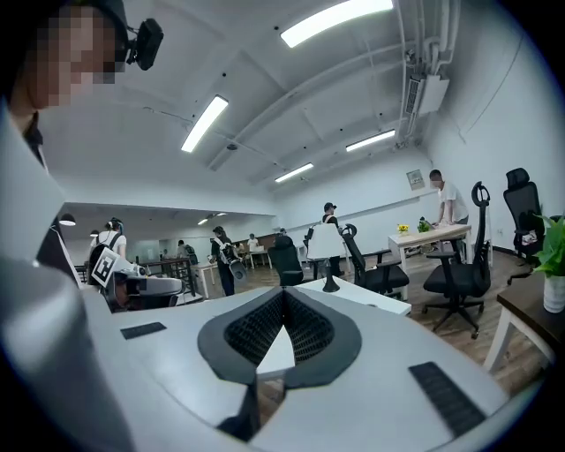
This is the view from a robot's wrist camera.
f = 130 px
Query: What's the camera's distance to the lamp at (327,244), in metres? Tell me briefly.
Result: The camera is separated from the lamp at (327,244) by 0.648 metres.
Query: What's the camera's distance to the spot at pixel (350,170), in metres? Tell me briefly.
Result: The camera is separated from the spot at pixel (350,170) by 4.006 metres.
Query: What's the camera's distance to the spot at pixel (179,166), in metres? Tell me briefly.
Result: The camera is separated from the spot at pixel (179,166) by 2.857 metres.
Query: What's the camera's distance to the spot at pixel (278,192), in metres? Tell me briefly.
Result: The camera is separated from the spot at pixel (278,192) by 5.709 metres.
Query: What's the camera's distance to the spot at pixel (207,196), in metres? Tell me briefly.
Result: The camera is separated from the spot at pixel (207,196) by 3.459 metres.
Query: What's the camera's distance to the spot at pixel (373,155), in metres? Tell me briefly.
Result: The camera is separated from the spot at pixel (373,155) by 3.510 metres.
